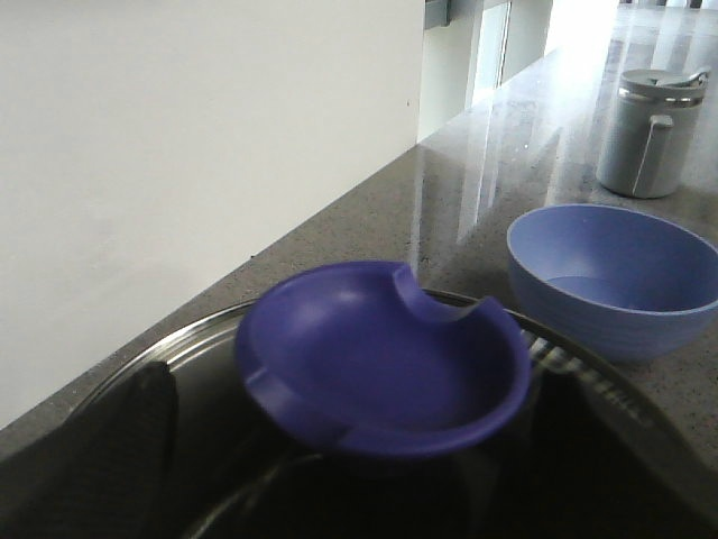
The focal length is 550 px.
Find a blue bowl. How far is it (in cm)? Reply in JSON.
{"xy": [373, 370], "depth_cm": 12.8}
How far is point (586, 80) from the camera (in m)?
1.048
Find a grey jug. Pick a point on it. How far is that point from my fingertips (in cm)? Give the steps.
Where the fingertips would meet: pixel (357, 404), depth: about 11.6 cm
Grey jug: pixel (656, 107), depth: about 56.8 cm
Forward = object depth - fingertip depth = 56.8 - 11.6 = 45.2 cm
Right of the fingertips: about 30.2 cm
Down from the fingertips: about -17.5 cm
Total distance = sqrt(forward^2 + right^2 + down^2) = sqrt(45.2^2 + 30.2^2 + (-17.5)^2) = 57.1 cm
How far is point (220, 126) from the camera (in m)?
0.412
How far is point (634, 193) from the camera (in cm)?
61.1
